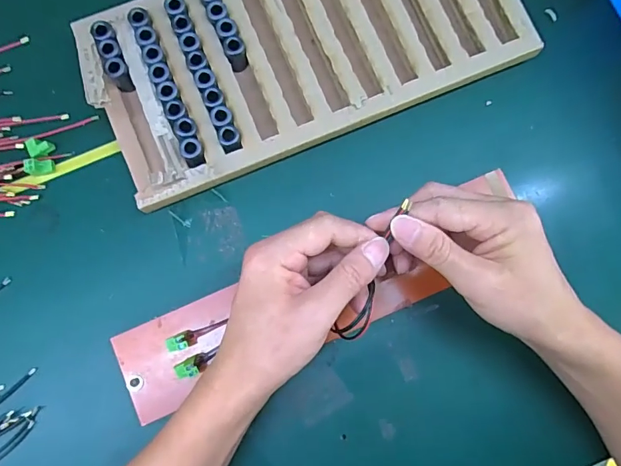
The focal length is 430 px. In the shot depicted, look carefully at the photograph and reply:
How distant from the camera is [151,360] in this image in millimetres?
339

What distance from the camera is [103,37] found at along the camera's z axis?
0.355m

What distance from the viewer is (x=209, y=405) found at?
26.9 cm

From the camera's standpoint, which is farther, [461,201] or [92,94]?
[92,94]

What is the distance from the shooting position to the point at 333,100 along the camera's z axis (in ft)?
1.240

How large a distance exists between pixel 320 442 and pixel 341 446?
0.65 inches

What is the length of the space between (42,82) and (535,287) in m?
0.423

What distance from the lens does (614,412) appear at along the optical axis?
294 millimetres

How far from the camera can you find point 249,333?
267mm

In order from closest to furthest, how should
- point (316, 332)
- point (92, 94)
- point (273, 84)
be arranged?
point (316, 332)
point (92, 94)
point (273, 84)

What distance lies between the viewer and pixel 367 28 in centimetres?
37.2

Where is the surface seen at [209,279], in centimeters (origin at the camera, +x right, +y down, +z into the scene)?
(-8.4, 3.9, 36.1)

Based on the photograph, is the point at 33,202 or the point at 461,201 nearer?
the point at 461,201

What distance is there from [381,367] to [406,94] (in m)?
0.225

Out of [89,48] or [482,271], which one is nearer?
[482,271]

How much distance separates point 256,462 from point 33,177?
0.973 feet

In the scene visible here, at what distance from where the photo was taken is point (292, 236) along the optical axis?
0.904ft

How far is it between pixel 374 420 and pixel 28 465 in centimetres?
27.0

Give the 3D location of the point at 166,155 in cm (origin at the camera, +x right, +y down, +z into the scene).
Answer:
(-11.4, -6.2, 34.5)

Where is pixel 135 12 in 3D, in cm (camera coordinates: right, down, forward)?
(-14.5, -18.2, 35.8)

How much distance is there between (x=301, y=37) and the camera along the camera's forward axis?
389mm

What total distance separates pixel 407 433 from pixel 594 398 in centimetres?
13.4

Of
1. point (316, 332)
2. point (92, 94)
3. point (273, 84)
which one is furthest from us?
point (273, 84)
